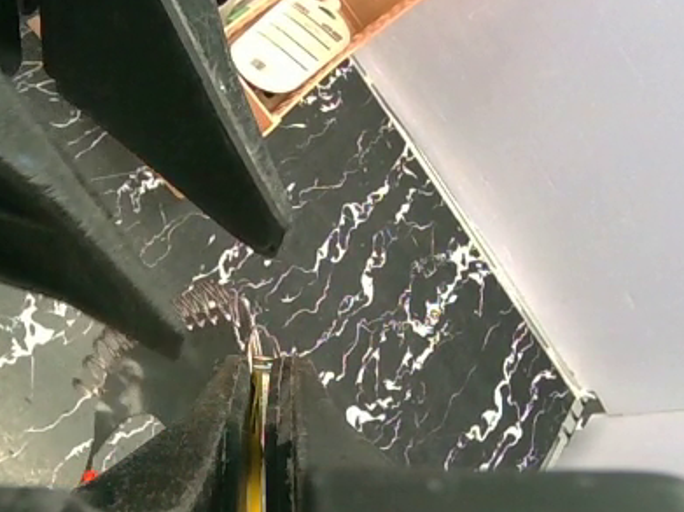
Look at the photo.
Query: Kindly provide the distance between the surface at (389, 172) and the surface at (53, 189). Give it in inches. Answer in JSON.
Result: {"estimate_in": 26.2}
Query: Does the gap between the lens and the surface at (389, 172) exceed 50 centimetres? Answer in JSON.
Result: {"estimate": true}
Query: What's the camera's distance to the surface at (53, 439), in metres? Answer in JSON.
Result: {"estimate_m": 0.475}
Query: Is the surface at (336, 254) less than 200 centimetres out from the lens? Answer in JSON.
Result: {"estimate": true}
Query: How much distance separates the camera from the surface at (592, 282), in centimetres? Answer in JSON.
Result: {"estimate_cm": 81.8}
